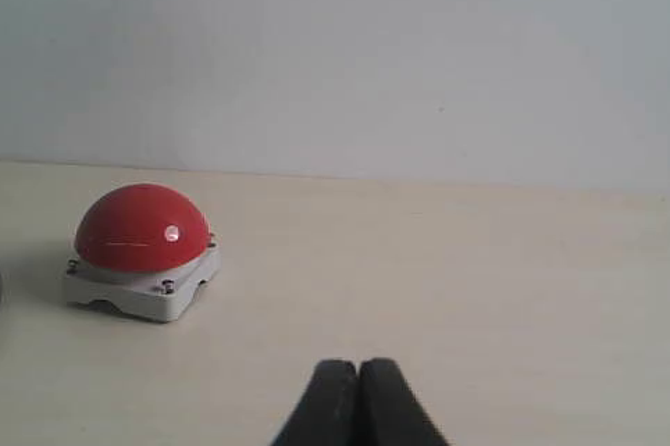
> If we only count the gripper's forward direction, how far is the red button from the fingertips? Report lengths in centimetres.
32.8
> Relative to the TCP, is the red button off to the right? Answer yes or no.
No
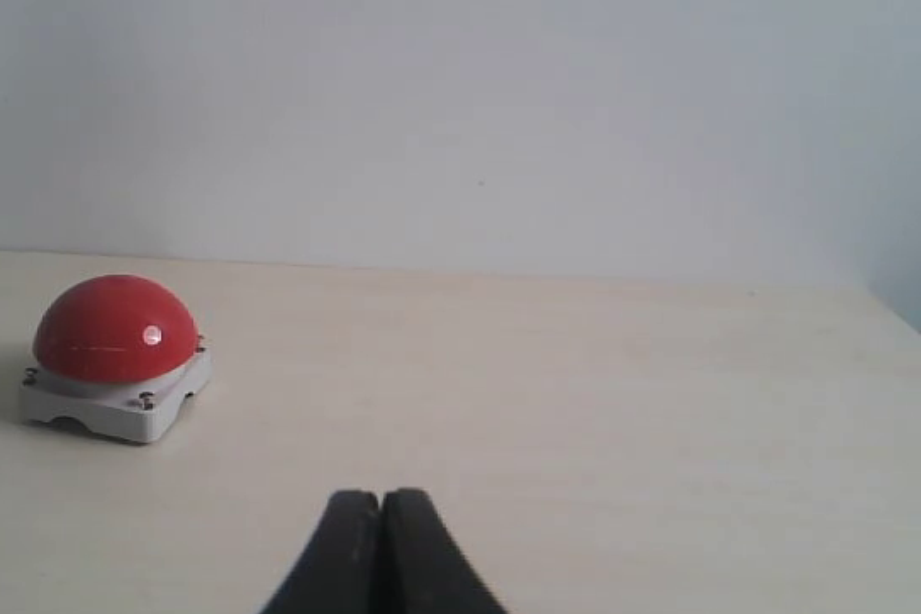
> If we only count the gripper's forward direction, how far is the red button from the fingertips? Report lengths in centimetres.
32.8
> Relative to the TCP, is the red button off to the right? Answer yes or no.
No
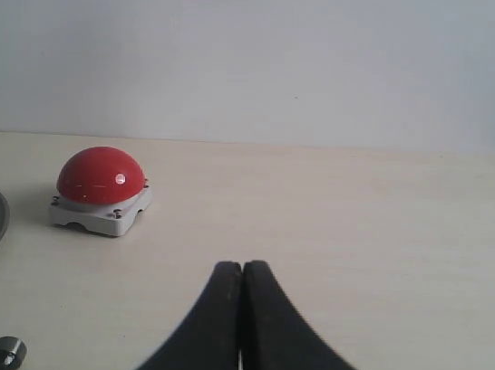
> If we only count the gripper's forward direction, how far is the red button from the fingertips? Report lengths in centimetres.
32.8
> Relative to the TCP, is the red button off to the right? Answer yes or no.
No
